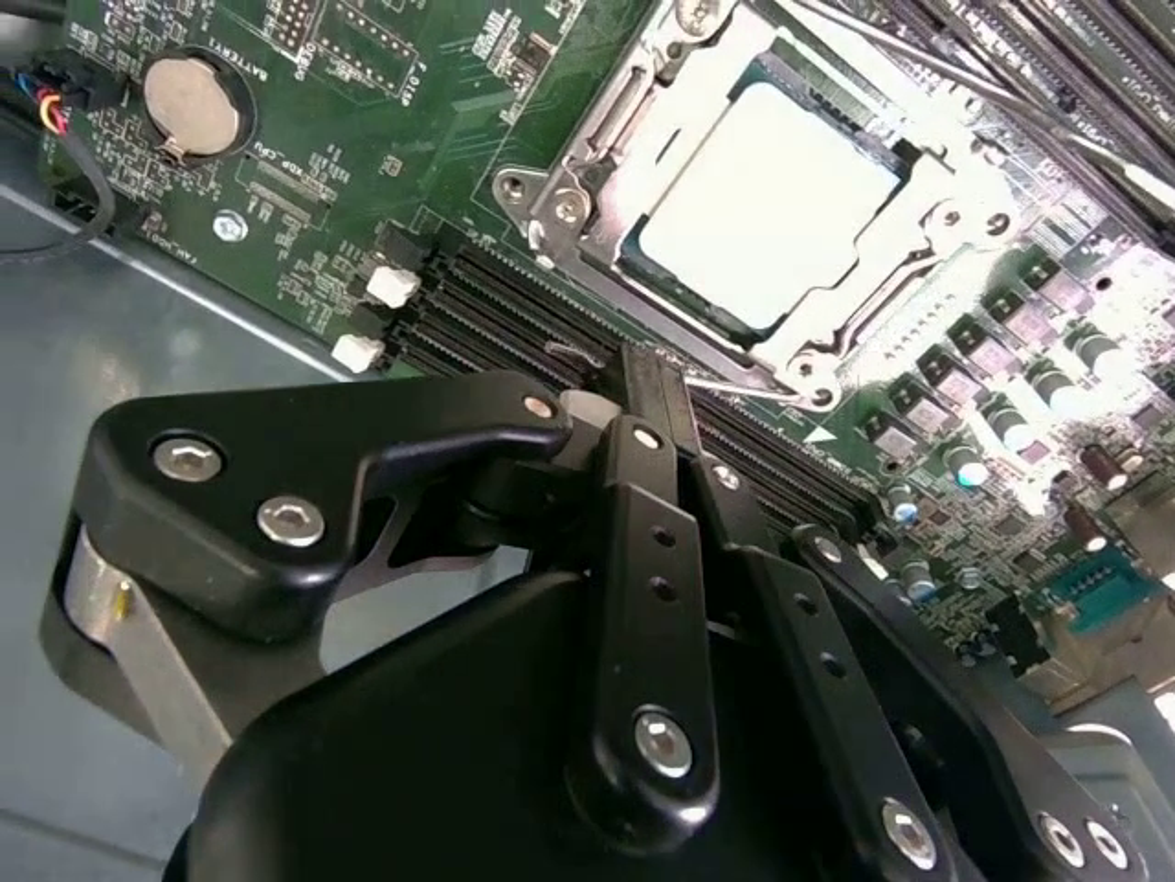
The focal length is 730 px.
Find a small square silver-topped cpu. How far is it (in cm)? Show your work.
Location: (757, 228)
Opposite edges: (708, 299), (834, 129)
Apparent size = √((834 − 708)² + (299 − 129)²) = 212 px
Actual size ≈ 4.3 cm
Depth = focal length × actual size ÷ apparent size = 730 × 4.3 ÷ 212 = 14.8 cm
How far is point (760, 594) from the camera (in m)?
0.092
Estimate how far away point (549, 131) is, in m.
0.158
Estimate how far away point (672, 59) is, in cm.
14.3
